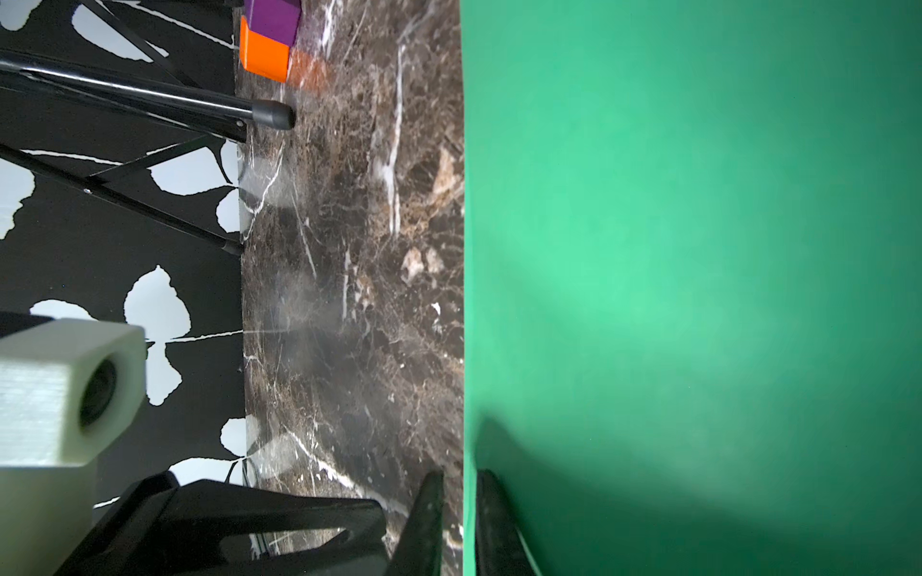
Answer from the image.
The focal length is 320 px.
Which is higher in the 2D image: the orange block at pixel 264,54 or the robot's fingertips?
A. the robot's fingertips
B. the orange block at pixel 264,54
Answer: B
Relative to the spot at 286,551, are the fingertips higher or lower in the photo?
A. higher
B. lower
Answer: A
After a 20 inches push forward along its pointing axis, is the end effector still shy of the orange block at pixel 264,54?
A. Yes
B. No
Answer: B
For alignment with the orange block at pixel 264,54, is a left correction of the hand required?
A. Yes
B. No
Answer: A
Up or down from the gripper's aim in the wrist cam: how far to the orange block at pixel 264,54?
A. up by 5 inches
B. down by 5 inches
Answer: A
